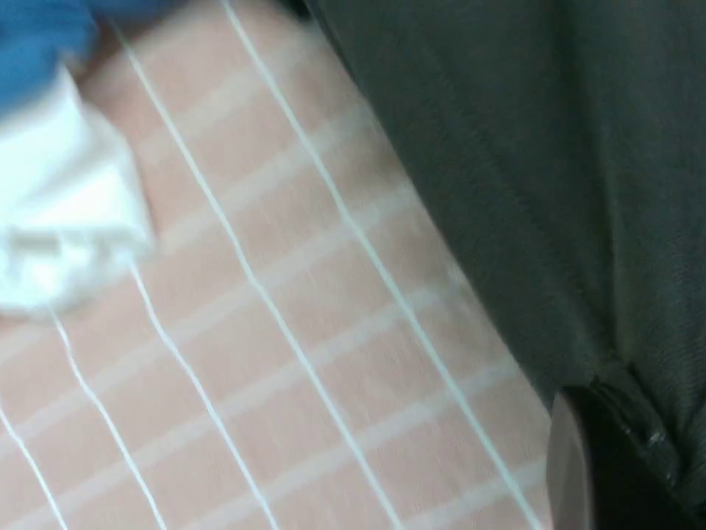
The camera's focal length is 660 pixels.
What's the z-distance of the surface at (x=4, y=321) from the camera? (Unit: inches) Roughly is fine. Digits only.
12
How far is the surface at (x=290, y=143) from me, looking through this camera? (Unit: inches) Roughly is fine. Digits only.
11
What's farther from the viewpoint: the surface at (x=194, y=500) or the surface at (x=498, y=391)?
surface at (x=194, y=500)
the surface at (x=380, y=409) further from lens than the surface at (x=87, y=417)
No.
Tell me how far into the scene the surface at (x=351, y=232) sits, measured from the camera. (Unit: inches) Roughly is fine. Digits only.
10
How far is the surface at (x=351, y=232) from the surface at (x=4, y=321)? (Unit: inches) Roughly is fine. Digits only.
7
